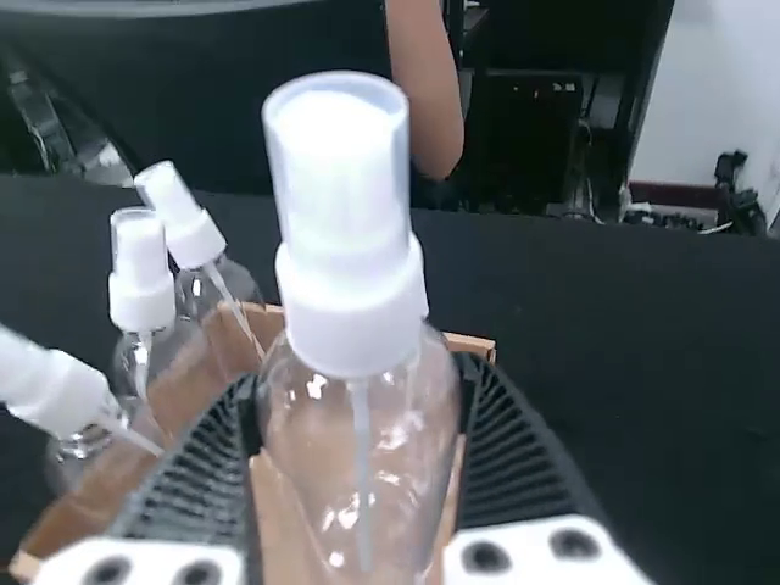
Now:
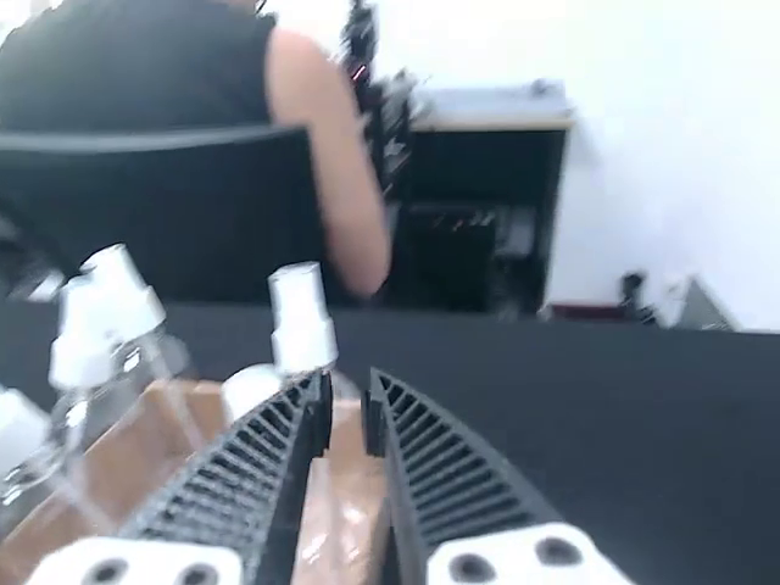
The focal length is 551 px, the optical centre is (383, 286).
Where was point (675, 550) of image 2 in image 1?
out of view
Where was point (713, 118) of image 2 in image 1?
out of view
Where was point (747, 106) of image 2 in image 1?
out of view
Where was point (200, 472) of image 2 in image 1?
on the gripper
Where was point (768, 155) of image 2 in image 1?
out of view
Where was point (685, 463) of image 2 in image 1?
out of view
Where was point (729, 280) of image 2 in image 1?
out of view
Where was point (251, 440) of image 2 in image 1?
on the gripper
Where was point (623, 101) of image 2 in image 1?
out of view
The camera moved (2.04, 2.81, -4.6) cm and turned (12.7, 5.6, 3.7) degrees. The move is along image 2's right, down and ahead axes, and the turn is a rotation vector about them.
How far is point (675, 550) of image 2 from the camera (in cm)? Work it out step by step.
In image 1: out of view, so can't triangulate
Depth ≈ 26.5 cm
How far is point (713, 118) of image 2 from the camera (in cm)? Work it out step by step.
In image 1: out of view, so can't triangulate
Depth ≈ 130.5 cm
